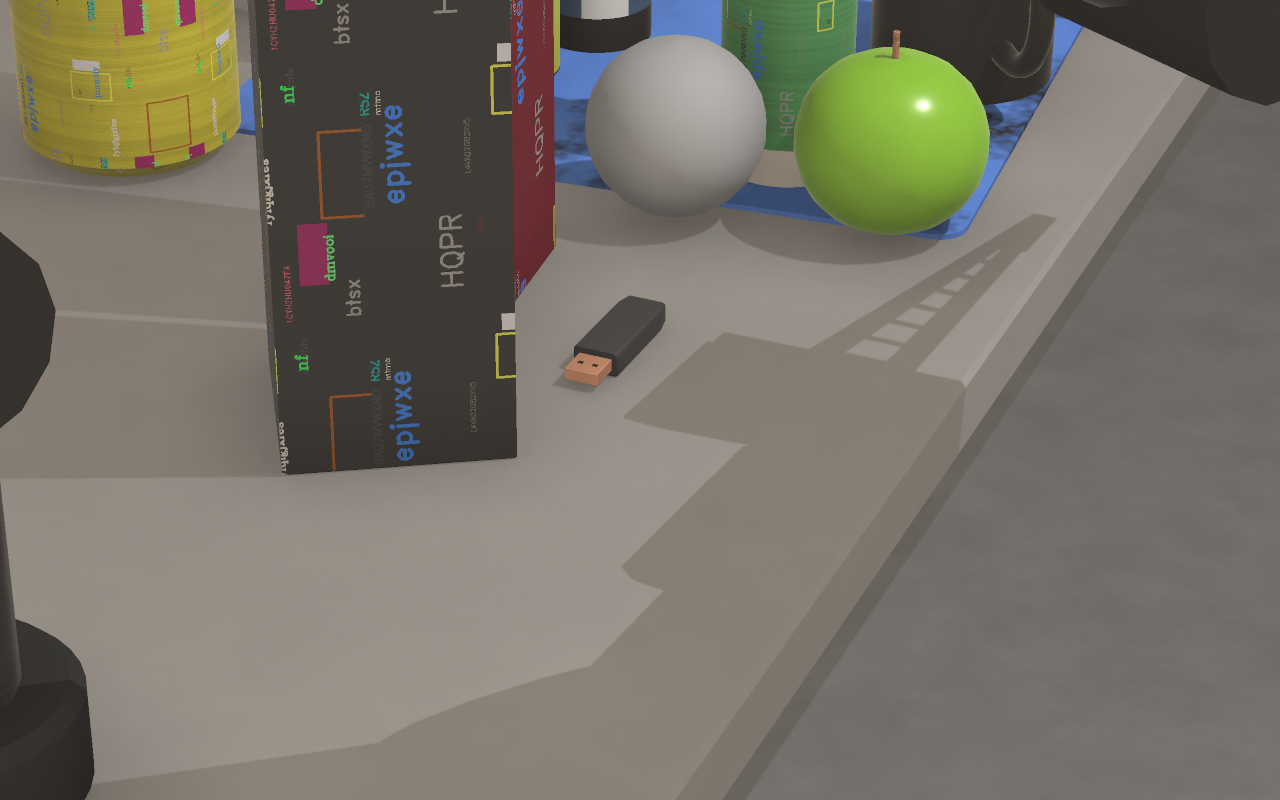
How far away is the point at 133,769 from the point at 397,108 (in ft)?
0.71

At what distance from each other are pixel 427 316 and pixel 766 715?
0.17 m

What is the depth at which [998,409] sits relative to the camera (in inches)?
100.16

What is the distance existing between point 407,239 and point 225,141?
10.11 inches

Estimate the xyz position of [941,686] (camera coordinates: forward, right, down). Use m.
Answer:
(2.197, 0.212, 0.202)

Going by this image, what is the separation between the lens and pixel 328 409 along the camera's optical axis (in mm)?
986

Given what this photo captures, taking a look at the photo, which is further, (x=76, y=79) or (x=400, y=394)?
(x=76, y=79)

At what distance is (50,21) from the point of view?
3.785ft

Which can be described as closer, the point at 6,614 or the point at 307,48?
the point at 6,614

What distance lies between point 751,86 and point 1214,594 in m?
1.26

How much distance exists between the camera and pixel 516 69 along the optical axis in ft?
3.49

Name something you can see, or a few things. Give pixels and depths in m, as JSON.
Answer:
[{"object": "USB stick", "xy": [616, 340], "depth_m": 1.058}]

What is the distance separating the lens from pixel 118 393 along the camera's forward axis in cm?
104.2

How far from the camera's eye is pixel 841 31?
115.8 centimetres

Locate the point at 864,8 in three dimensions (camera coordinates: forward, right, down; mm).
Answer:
(1337, 96, -168)

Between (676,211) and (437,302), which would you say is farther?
(676,211)

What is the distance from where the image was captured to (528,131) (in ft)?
3.56

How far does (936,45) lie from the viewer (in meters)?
1.24
